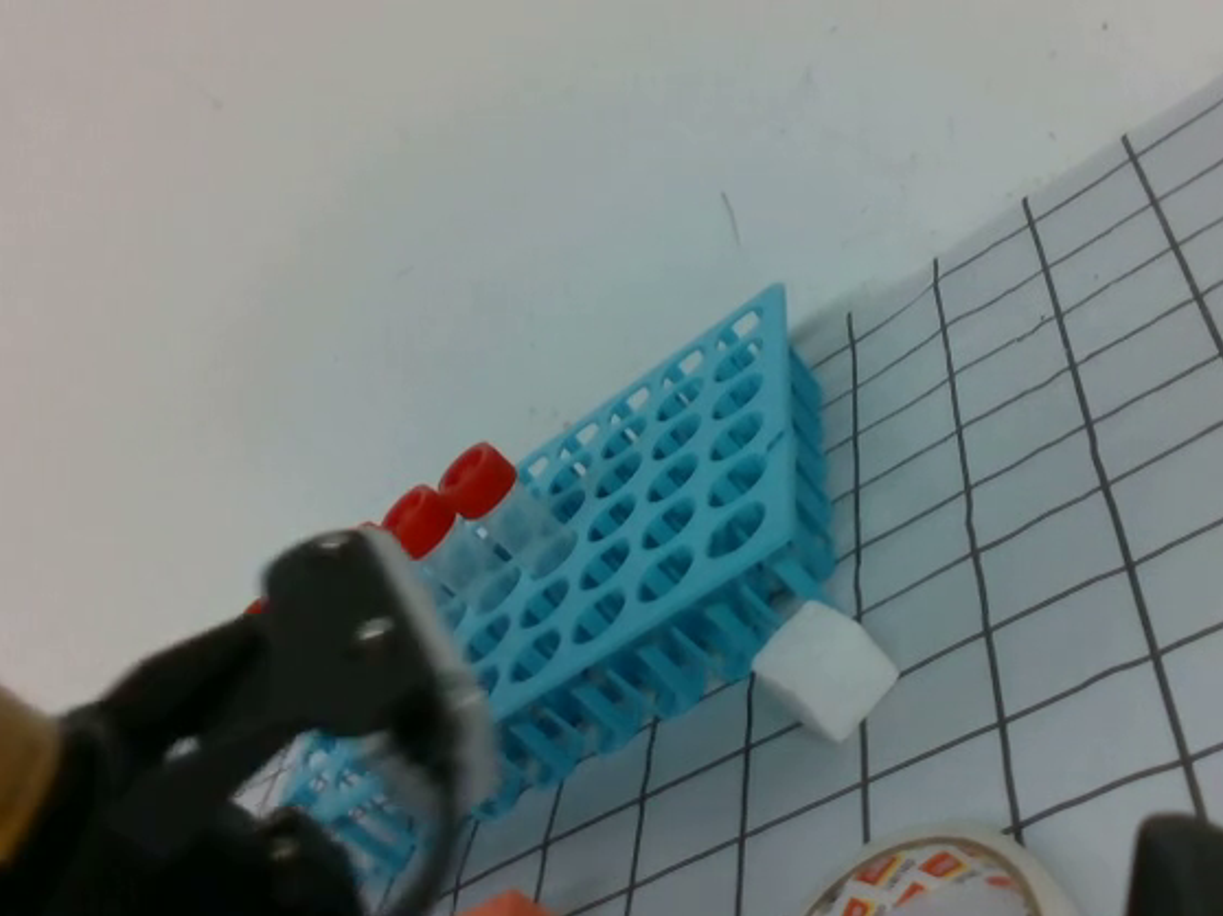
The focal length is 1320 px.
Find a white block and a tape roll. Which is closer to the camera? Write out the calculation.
White block: at (823, 667), depth ≈ 38.6 cm
Tape roll: at (910, 866), depth ≈ 32.8 cm
Comparison: 32.8 < 38.6
Answer: tape roll
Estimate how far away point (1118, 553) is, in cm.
37.0
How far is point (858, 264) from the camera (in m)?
0.56
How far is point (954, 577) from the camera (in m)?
0.41
